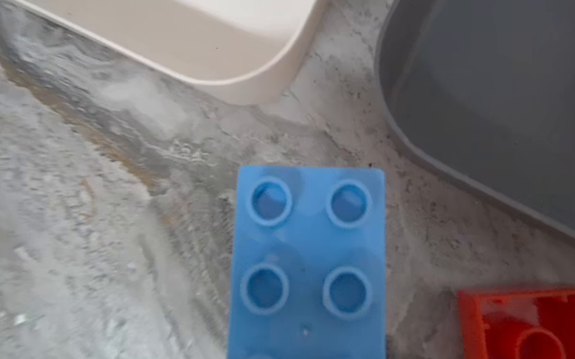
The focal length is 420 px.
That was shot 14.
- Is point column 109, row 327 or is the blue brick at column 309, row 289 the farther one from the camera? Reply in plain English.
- Point column 109, row 327 is further.
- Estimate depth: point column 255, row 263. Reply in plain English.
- Estimated at 8.6 cm.
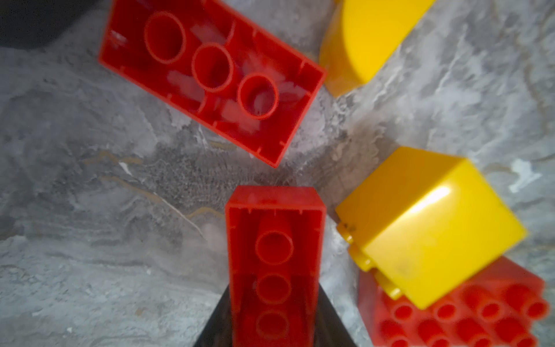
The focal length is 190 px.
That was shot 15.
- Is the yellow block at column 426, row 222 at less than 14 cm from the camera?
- yes
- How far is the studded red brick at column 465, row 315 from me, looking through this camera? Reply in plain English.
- Looks like 8.1 cm.
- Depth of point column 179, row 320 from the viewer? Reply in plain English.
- Maybe 11.3 cm.
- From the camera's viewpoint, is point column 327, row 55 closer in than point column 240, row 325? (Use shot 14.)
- no
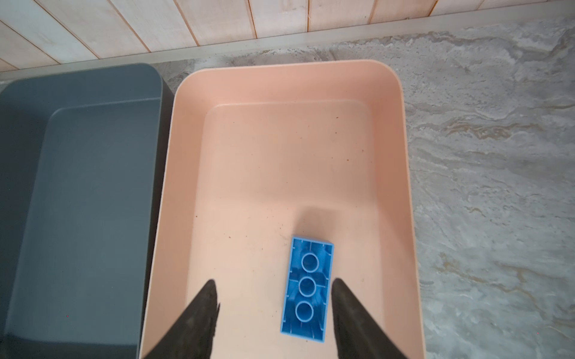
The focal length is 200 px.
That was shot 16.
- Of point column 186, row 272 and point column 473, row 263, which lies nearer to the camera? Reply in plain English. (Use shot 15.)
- Point column 473, row 263, I think.
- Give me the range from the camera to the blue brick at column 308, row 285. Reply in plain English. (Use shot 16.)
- That's 15.0 cm.
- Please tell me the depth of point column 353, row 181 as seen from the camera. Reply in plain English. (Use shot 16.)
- Its depth is about 18.2 cm.
